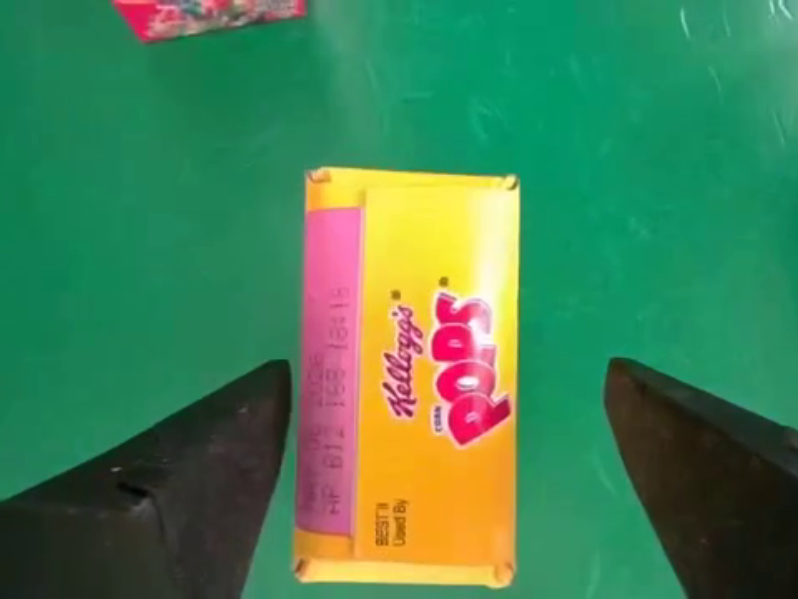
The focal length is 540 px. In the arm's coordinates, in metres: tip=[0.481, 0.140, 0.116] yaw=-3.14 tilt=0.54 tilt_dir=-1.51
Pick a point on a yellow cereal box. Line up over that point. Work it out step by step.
Yellow cereal box: at (408, 383)
Spot straight below the gripper: (463, 389)
Error right in the image ≈ -0.010 m
Error up in the image ≈ 0.001 m
Image right, in the arm's axes = (cos(yaw), sin(yaw)) = (cos(-3.14), sin(-3.14)) = (-1.000, -0.002)
Image up, in the arm's axes = (-sin(yaw), cos(yaw)) = (0.002, -1.000)
Move = error right × image right + error up × image up = -0.010 × (-1.000, -0.002) + 0.001 × (0.002, -1.000) = (0.010, -0.001) m
Target = tip + move = (0.481, 0.140) + (0.010, -0.001) = (0.491, 0.139) m
Length of the move = √(0.010² + (-0.001)²) = 0.010 m
Lined up to begin with (within 0.02 m)? 0.010 < 0.02, so yes
